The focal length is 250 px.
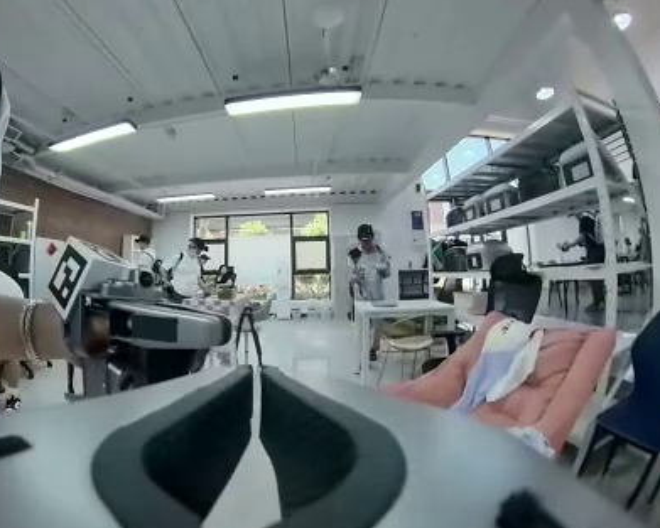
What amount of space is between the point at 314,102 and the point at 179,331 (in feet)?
7.511

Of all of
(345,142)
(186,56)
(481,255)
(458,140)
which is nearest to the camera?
(186,56)

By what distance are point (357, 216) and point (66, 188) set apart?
569.4 cm

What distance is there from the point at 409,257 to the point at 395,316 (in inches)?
158.40

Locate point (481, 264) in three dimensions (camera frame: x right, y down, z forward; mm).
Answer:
(1353, 16, 2233)

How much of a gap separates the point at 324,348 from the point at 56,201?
492.6 cm

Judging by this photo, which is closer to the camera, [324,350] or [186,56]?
[186,56]

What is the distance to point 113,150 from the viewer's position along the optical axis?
255.9cm

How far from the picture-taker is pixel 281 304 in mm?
5191

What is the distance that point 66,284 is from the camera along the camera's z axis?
155 mm

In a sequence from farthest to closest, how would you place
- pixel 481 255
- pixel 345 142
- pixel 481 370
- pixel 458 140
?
pixel 345 142, pixel 458 140, pixel 481 255, pixel 481 370

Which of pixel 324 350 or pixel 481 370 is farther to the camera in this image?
pixel 324 350

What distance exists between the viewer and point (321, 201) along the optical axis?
532.5cm

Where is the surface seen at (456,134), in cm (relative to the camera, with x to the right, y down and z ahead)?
(165.0, -155.7, 295.8)

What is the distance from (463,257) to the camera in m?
2.528

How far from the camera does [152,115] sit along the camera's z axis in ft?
6.439

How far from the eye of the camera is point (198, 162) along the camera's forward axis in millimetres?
3521

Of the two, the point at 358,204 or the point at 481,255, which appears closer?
the point at 481,255

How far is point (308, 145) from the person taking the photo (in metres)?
3.516

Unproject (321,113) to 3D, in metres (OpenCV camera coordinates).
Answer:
(-0.029, -1.760, 2.749)

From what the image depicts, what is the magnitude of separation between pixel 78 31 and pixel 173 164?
8.799 feet

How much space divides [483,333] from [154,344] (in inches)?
52.71

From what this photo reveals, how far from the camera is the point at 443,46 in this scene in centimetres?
179.1
